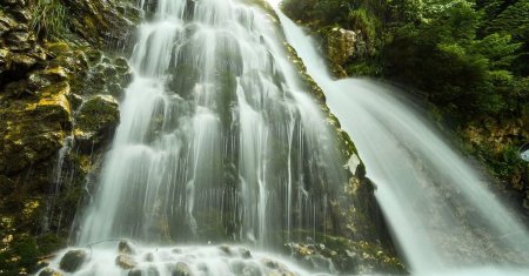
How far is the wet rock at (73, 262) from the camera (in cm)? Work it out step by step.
Endpoints: (60, 260), (85, 260)
Real size ~ 29.1 cm
Size in the image = 85 - 60 = 25 px
Focal length ~ 390 px
Distance = focal length * real size / size in the image = 390 * 29.1 / 25 = 454.0 cm
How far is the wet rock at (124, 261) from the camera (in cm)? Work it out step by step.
Endpoints: (115, 262), (136, 262)
Real size ~ 24.0 cm
Size in the image = 136 - 115 = 21 px
Distance = focal length * real size / size in the image = 390 * 24.0 / 21 = 445.7 cm
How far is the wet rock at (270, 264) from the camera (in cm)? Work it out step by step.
Endpoints: (262, 260), (279, 267)
Real size ~ 24.3 cm
Size in the image = sqrt((279 - 262)**2 + (267 - 260)**2) = 18 px
Distance = focal length * real size / size in the image = 390 * 24.3 / 18 = 526.5 cm
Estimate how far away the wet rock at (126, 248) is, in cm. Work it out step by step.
Endpoints: (118, 249), (133, 249)
Real size ~ 19.2 cm
Size in the image = 133 - 118 = 15 px
Distance = focal length * real size / size in the image = 390 * 19.2 / 15 = 499.2 cm
